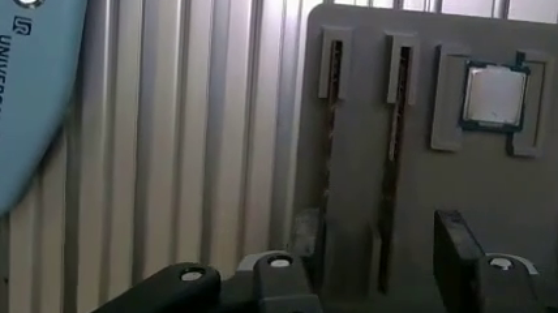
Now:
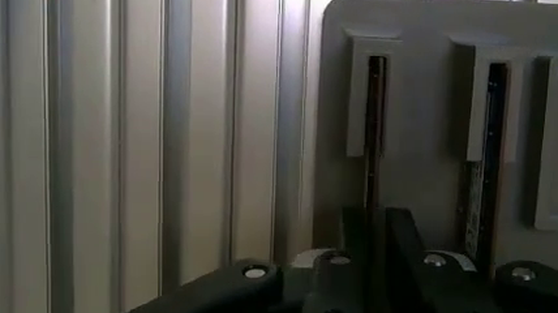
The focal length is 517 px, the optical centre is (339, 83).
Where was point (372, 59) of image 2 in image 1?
[333, 42]
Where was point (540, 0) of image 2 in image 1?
[441, 11]
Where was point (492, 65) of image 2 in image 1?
[402, 48]
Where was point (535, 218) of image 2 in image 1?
[431, 142]
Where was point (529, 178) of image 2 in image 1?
[430, 118]
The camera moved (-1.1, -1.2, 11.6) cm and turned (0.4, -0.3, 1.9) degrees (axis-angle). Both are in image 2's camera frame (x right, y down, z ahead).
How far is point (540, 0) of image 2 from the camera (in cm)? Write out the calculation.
Match in image 1: (441, 11)
Lens distortion: small
Without the rotation = (441, 11) rotated by (-0.4, 0.3, -1.9) degrees = (441, 11)
Shift in x = 441 - 540 = -99 px
Pixels from centre = 441 - 339 = 102 px
Depth = (focal length * move right - pixels from centre * move ahead) / shift = (517 * (-1.1) - 102 * 11.6) / (-99) = (-568.7 - 1183.2) / (-99) = -1751.9 / (-99) = 17.7 cm
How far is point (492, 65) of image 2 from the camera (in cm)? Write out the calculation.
Match in image 1: (402, 48)
Lens distortion: small
Without the rotation = (402, 48) rotated by (-0.4, 0.3, -1.9) degrees = (404, 49)
Shift in x = 404 - 492 = -88 px
Pixels from centre = 404 - 339 = 65 px
Depth = (focal length * move right - pixels from centre * move ahead) / shift = (517 * (-1.1) - 65 * 11.6) / (-88) = (-568.7 - 754) / (-88) = -1322.7 / (-88) = 15.0 cm
